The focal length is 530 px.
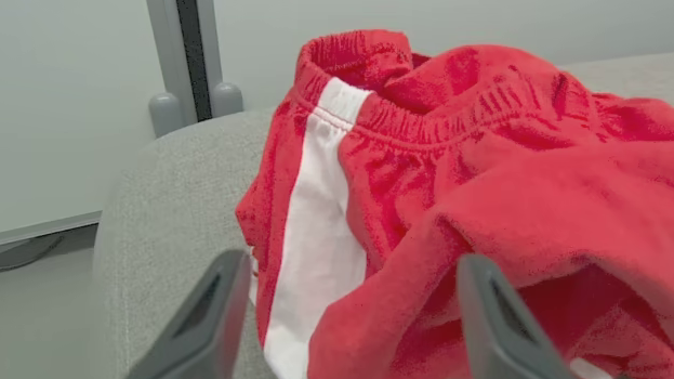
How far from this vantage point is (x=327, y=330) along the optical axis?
17.4 cm

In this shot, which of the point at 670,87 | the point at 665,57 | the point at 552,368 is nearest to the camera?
the point at 552,368

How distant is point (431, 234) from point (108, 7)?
58.6 cm

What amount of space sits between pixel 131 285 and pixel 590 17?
811mm

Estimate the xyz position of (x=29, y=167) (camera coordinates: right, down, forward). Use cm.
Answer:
(-39.0, -2.7, 68.5)

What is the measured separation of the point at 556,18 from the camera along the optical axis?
82.3 cm

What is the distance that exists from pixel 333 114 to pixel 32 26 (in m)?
0.525

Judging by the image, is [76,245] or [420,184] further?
[76,245]

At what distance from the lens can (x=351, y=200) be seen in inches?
7.96

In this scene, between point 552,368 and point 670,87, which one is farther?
point 670,87

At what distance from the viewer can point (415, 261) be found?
148 millimetres

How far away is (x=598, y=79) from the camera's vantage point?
49.5 cm

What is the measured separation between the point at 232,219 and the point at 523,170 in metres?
0.217

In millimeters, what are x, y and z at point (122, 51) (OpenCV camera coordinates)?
(-251, -161, 646)

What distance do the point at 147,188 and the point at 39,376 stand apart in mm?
419

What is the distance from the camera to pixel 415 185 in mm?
192

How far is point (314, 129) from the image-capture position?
21.6cm

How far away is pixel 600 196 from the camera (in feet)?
0.467

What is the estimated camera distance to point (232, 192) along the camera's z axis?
0.350m

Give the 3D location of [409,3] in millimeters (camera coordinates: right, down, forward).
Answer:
(98, -249, 734)

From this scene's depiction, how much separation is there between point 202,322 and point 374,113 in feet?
0.445

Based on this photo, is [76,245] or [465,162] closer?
[465,162]

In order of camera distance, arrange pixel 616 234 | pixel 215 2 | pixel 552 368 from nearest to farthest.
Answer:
1. pixel 552 368
2. pixel 616 234
3. pixel 215 2
